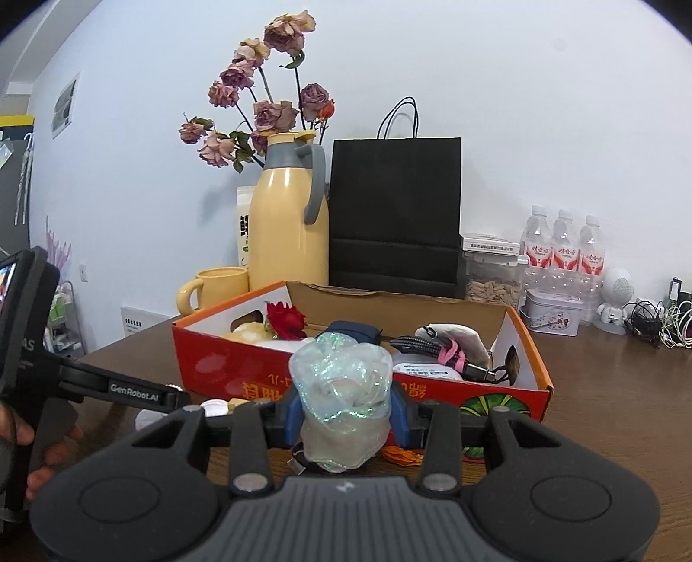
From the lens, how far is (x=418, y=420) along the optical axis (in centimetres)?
9.7

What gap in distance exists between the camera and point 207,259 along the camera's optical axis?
2.868 ft

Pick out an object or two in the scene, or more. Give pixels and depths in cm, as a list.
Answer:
- iridescent plastic wad (341, 397): 12.2 cm

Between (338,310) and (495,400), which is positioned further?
(338,310)

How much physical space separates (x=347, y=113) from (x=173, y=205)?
0.613 meters

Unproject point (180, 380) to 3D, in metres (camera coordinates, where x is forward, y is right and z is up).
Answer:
(0.319, -0.185, -0.076)

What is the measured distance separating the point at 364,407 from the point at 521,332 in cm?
24.1

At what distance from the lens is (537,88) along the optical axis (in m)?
0.474

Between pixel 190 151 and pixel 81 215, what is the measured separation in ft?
2.822

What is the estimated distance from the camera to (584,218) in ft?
1.711

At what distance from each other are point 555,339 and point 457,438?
50.6 cm

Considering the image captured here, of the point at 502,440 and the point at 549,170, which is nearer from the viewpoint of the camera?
the point at 502,440

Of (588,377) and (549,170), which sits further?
(549,170)

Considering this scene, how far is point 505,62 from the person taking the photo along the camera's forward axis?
47.7 cm

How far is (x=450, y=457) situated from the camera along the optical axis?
0.214ft

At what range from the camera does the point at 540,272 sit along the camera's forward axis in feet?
1.780

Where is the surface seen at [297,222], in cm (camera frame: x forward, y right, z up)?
(47.8, -7.6, 13.7)

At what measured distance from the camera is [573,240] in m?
0.525
